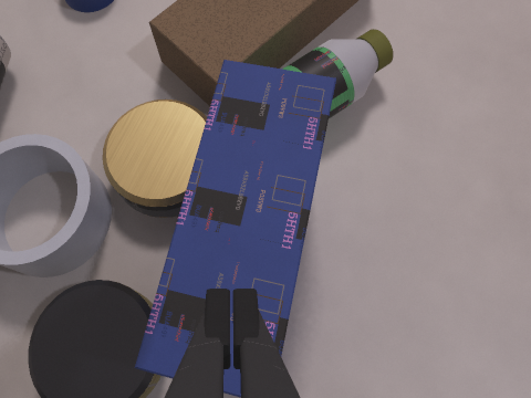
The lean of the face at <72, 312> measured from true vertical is 90 degrees.
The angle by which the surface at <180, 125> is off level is 0 degrees.
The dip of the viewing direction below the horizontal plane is 71 degrees.
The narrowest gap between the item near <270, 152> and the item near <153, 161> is 0.6 cm.
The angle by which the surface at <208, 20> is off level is 0 degrees.
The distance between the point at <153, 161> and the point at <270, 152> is 12.4 cm.
